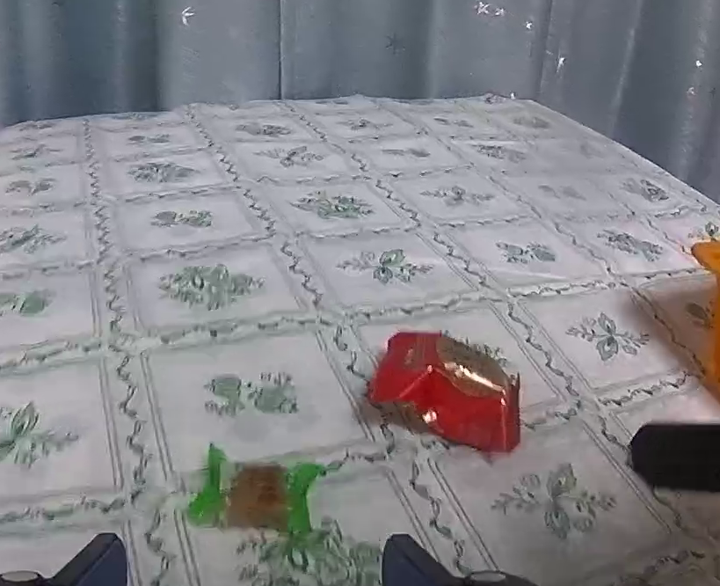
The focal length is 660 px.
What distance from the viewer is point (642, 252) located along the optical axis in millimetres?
445

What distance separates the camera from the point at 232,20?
626 millimetres

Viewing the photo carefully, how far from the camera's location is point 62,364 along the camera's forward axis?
27.3cm

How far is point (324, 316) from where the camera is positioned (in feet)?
1.075

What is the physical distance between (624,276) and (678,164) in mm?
671

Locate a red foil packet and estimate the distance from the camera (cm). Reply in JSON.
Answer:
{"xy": [446, 394], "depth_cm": 25.7}

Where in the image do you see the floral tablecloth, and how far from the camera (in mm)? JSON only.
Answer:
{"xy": [10, 271], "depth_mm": 334}

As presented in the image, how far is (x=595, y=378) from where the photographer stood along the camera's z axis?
31.6cm

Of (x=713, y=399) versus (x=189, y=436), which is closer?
(x=189, y=436)

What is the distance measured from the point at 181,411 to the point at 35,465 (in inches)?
2.54

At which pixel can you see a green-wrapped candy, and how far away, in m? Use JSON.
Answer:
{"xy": [258, 495], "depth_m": 0.228}

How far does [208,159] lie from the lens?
499mm

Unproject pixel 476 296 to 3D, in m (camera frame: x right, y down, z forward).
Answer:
(0.065, 0.001, 0.362)

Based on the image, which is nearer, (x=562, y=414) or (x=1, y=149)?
(x=562, y=414)

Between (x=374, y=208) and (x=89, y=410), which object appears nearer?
(x=89, y=410)

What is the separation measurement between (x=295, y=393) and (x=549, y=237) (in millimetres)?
242

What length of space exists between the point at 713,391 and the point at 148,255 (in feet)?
1.071

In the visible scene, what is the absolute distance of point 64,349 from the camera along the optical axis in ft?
0.921

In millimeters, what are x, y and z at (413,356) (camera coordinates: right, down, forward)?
(22, 26, 268)

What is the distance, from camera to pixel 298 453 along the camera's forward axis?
0.249 meters
